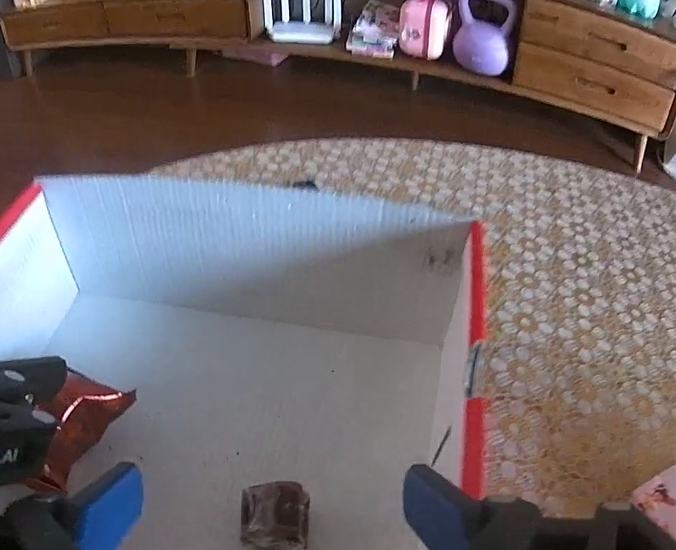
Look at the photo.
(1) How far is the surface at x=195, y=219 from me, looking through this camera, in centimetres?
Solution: Approx. 31.5 centimetres.
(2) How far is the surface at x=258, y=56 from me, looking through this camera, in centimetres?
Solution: Approx. 184.5 centimetres.
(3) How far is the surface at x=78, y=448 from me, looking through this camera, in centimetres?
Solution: Approx. 25.8 centimetres.
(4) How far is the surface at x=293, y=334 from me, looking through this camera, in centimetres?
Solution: Approx. 35.5 centimetres.
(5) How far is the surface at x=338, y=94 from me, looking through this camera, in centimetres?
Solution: Approx. 169.8 centimetres.
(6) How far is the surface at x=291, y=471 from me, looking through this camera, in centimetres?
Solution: Approx. 28.4 centimetres.
